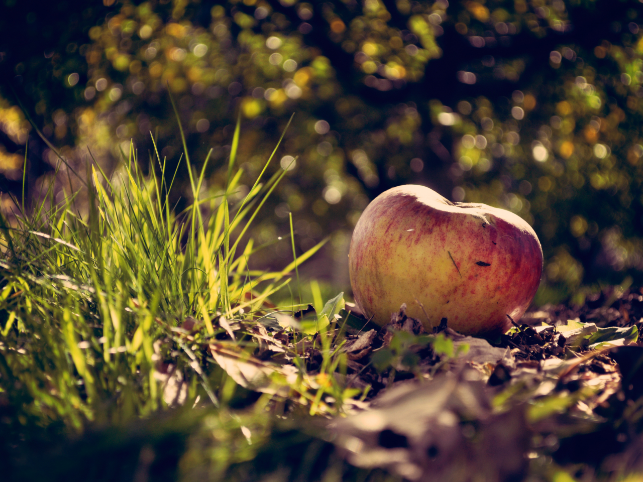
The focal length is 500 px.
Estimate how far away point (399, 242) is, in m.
0.21
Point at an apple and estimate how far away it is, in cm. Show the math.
Location: (443, 261)
Edge pixels: (350, 244), (539, 281)
Apparent size = sqrt((539 - 350)^2 + (281 - 244)^2) = 193 px
Physical size ≈ 7.9 cm
Distance = focal length * physical size / apparent size = 500 * 7.9 / 193 = 20.5 cm
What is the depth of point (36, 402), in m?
0.13
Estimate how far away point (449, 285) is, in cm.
20.2
